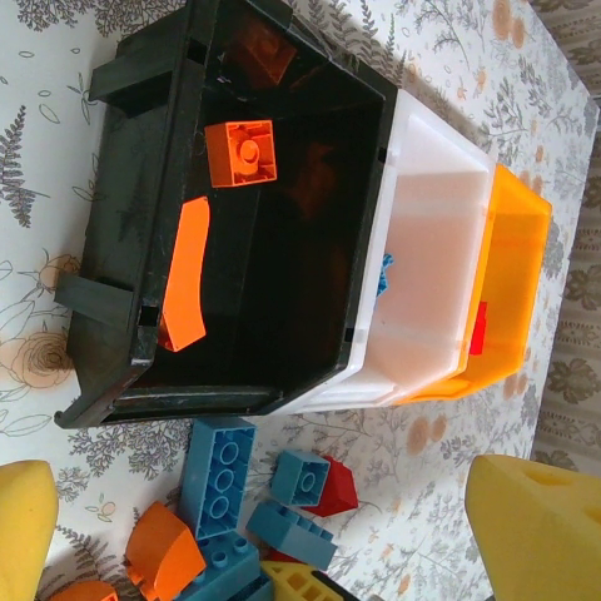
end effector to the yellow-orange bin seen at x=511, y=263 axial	31 centimetres
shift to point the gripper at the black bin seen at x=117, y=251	Left 6 centimetres, up 1 centimetre
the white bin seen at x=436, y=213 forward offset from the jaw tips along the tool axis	26 centimetres
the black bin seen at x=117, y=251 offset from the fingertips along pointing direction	11 centimetres
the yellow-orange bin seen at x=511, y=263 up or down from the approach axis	Down
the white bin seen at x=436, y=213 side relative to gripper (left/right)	Right
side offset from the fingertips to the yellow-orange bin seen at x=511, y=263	Right 22 centimetres
